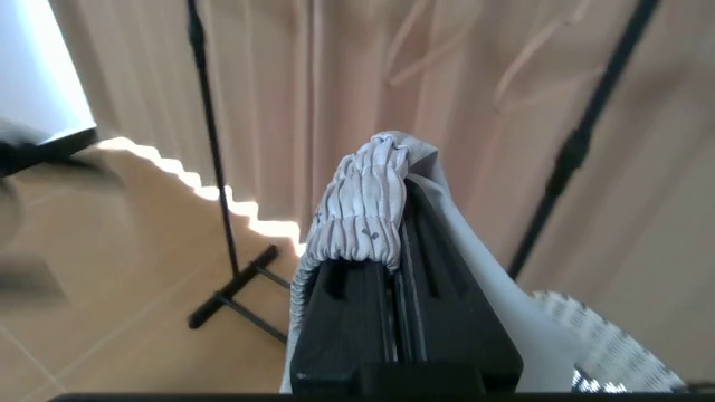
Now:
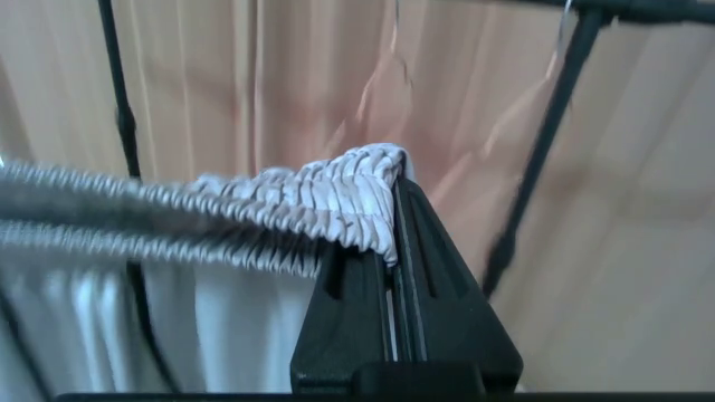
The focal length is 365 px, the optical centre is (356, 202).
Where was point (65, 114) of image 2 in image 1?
[135, 45]
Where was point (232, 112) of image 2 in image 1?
[292, 30]
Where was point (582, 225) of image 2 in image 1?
[665, 135]
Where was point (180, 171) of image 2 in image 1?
[243, 96]
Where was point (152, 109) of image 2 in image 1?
[215, 33]
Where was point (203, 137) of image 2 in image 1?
[264, 59]
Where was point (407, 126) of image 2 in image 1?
[473, 32]
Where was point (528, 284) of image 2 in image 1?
[596, 202]
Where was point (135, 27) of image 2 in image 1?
out of view
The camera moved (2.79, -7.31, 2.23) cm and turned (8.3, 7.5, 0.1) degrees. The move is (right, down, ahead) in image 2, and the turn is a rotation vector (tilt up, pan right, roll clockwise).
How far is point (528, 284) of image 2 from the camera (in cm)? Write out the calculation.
Match in image 1: (596, 202)
Lens distortion: small
Corrected for the turn = (596, 202) rotated by (-8.3, -7.5, -0.1) degrees = (535, 253)
Disparity in y = 253 - 284 = -31 px
Pixels from centre = 253 - 202 = 51 px
Depth = (focal length × move down - pixels from centre × move ahead) / disparity = (365 × (-7.31) - 51 × 2.23) / (-31) = (-2668.15 - 113.73) / (-31) = -2781.88 / (-31) = 89.7 cm
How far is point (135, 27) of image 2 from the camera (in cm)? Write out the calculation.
Match in image 1: out of view, so can't triangulate
Depth ≈ 88.9 cm
